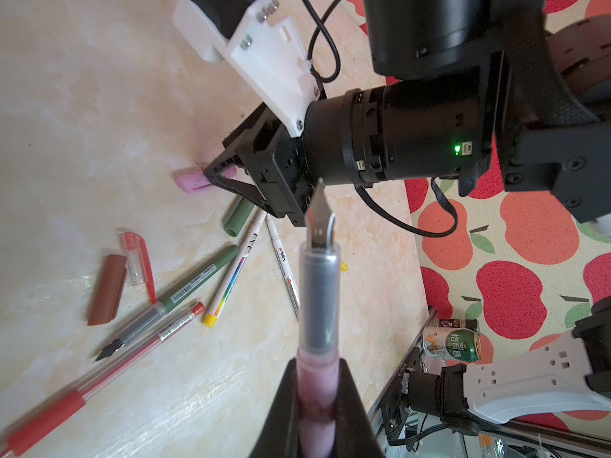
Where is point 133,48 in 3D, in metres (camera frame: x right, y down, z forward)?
(-0.141, -0.139, 0.213)

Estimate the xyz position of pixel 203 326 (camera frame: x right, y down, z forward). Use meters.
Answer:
(-0.087, 0.078, 0.226)

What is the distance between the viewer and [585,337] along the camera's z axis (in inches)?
10.22

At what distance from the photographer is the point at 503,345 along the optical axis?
2.128 feet

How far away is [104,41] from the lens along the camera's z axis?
198 mm

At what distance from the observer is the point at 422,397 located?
0.46 metres

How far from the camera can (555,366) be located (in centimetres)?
27.7

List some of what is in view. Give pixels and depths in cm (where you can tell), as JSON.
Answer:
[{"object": "lilac-pink pen", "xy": [320, 300]}, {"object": "brown cap", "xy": [107, 289], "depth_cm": 17.3}]

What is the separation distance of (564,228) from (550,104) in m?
0.66

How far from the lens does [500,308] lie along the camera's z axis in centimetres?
64.2

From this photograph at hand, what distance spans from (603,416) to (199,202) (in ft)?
2.99

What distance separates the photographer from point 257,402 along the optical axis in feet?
0.84

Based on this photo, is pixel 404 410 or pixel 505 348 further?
pixel 505 348

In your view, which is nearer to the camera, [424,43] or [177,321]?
[424,43]

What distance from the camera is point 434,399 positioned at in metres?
0.44

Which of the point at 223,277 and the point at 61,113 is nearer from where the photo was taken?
the point at 61,113

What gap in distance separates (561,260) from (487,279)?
0.499 ft

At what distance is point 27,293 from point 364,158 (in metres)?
0.21
